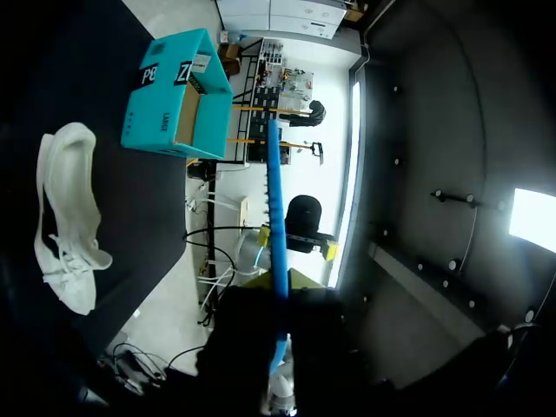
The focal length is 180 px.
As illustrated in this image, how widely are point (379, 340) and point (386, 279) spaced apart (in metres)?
1.42

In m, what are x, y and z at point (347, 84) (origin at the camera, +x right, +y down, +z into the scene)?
(1.401, -2.550, 3.124)

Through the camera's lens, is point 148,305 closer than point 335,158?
Yes

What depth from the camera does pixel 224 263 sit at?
11.166 ft

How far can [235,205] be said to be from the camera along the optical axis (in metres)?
3.18

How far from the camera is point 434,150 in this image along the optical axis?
1.99 meters

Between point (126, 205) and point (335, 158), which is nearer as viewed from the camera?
point (126, 205)

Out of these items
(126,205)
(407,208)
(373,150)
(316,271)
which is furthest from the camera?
(316,271)

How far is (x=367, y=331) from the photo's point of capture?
119.94 inches

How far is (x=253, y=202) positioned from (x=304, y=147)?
4.538ft

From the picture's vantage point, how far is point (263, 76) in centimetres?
259.7

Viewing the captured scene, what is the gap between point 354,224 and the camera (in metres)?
3.10

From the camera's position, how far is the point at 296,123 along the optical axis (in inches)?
97.47

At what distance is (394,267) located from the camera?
241.3 cm

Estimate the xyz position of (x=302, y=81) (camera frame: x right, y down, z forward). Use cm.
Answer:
(40.2, -241.7, 300.4)

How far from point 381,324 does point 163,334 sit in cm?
370.8

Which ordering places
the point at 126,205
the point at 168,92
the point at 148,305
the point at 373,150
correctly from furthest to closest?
the point at 373,150, the point at 148,305, the point at 126,205, the point at 168,92

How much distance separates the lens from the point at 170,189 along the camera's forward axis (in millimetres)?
543

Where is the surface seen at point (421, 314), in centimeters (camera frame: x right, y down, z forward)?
(217.9, 171.9, 183.1)

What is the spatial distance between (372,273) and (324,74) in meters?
4.28

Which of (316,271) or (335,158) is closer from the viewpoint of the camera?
(335,158)

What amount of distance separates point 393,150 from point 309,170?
1725mm

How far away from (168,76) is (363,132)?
10.585 ft
